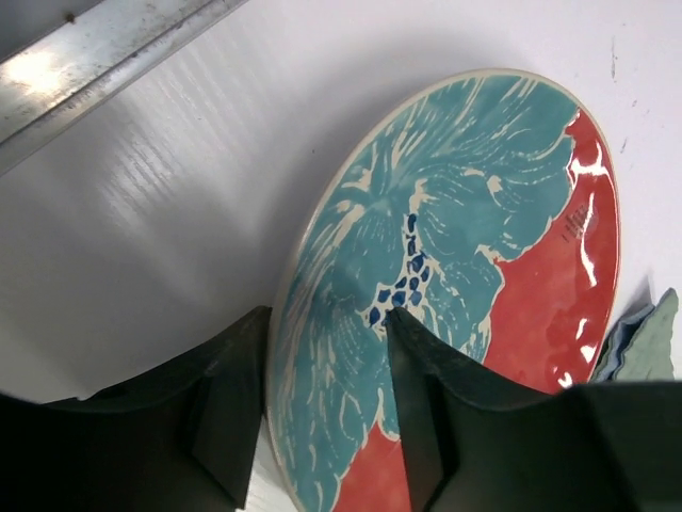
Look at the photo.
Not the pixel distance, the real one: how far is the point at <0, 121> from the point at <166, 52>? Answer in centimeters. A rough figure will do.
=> 4 centimeters
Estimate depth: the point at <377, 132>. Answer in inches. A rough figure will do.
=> 5 inches
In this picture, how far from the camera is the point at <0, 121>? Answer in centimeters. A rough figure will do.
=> 10 centimeters
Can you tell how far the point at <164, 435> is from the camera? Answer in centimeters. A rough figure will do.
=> 6 centimeters
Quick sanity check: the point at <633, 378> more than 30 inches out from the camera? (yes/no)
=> no
